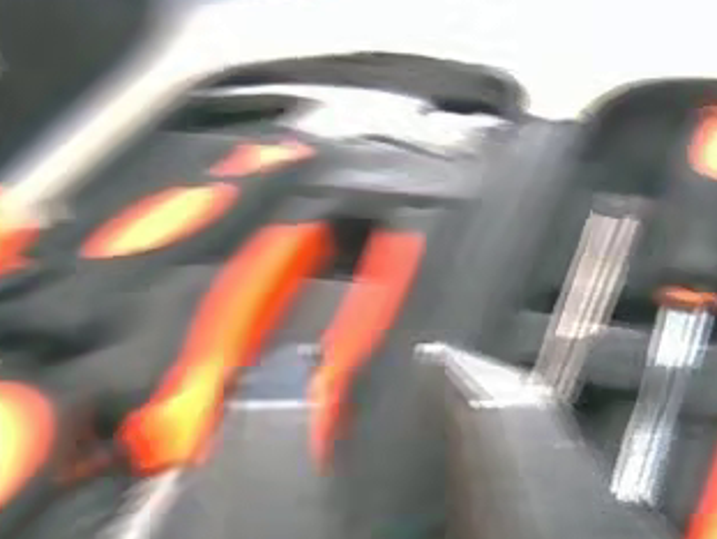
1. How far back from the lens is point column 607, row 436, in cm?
20.1 centimeters
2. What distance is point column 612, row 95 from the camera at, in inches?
11.8 inches
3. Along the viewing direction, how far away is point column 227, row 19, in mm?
486 millimeters
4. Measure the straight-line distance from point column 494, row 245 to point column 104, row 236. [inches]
4.7 inches
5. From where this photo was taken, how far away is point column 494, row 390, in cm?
9.0 centimeters
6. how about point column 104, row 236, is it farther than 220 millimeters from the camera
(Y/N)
Y
